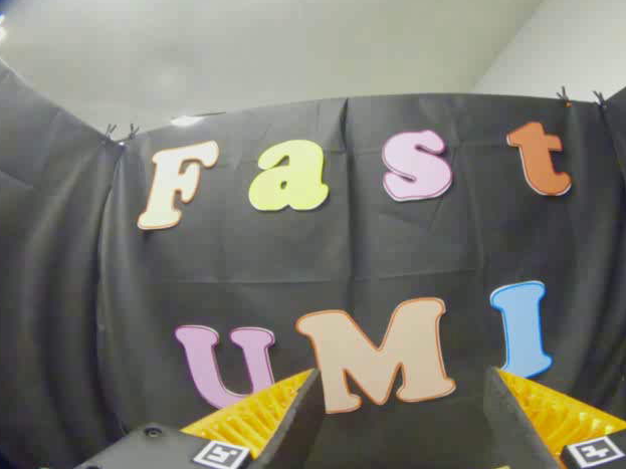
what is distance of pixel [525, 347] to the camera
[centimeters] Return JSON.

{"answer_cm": 68.8}

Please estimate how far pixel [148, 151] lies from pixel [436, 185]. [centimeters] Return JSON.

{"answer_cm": 93.7}

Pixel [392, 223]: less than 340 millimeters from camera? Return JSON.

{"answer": false}

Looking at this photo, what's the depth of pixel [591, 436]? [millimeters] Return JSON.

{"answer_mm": 53}

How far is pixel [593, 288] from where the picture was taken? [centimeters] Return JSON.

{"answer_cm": 65.6}

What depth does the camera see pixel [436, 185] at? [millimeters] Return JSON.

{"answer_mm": 823}

